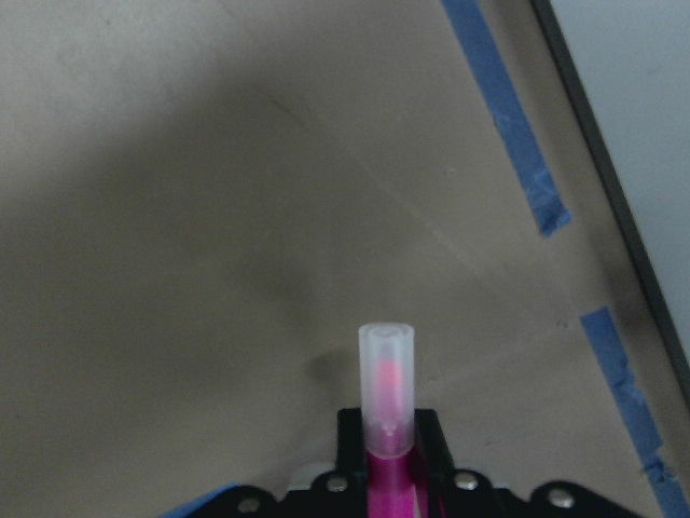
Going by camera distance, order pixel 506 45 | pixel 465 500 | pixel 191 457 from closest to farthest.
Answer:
pixel 465 500, pixel 506 45, pixel 191 457

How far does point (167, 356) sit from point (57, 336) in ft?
0.12

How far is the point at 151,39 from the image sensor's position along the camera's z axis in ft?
0.49

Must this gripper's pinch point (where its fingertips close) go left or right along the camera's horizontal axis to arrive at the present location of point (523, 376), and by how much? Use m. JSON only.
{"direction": "right", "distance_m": 0.049}

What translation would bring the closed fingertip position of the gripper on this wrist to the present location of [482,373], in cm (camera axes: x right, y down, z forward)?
(3.4, -1.8, 1.3)

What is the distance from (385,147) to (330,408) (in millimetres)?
90

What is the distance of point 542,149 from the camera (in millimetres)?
161

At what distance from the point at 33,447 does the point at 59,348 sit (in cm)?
3.8

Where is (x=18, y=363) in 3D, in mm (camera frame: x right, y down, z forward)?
(-110, 34, 166)

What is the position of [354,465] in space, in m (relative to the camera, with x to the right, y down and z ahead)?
(0.002, 0.049, 0.120)

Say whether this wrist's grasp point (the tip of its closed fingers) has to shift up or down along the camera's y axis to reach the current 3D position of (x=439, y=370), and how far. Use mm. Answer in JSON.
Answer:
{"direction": "up", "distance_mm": 20}

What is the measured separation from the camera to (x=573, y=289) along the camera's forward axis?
0.17 metres

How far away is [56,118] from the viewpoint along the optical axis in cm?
15.3

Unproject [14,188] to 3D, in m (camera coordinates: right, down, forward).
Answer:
(-0.104, -0.023, 0.156)

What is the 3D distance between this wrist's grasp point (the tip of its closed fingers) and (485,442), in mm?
41

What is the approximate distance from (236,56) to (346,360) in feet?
0.34

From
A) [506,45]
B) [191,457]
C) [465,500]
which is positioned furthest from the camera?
[191,457]

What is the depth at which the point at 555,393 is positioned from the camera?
6.91 inches

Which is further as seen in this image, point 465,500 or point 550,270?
point 550,270

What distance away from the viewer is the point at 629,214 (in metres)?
0.16

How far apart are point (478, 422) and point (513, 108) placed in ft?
0.35

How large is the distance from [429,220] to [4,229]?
136 millimetres

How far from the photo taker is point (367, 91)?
0.15 metres

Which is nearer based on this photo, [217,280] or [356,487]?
[356,487]

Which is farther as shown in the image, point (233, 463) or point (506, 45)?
point (233, 463)

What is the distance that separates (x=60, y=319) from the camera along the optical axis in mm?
164

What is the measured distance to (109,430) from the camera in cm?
17.1
